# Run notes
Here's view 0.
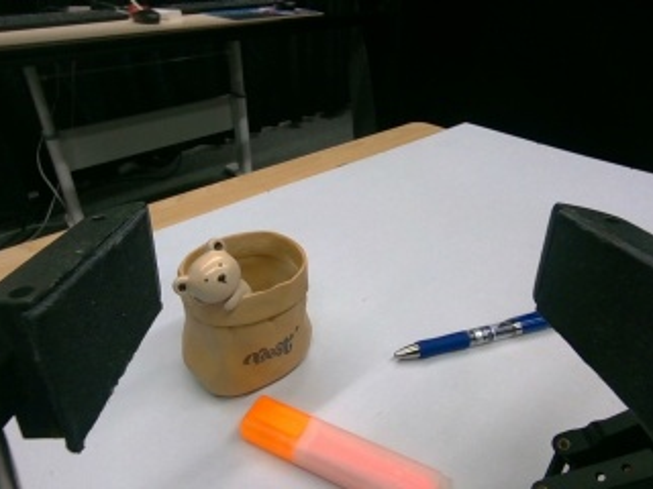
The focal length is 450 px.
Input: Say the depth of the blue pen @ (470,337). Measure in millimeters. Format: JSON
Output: {"result_mm": 311}
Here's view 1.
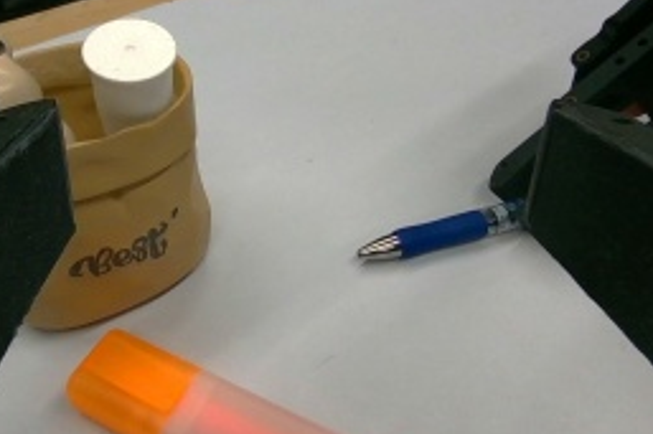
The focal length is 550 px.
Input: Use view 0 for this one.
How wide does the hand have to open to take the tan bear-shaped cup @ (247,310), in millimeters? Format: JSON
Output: {"result_mm": 73}
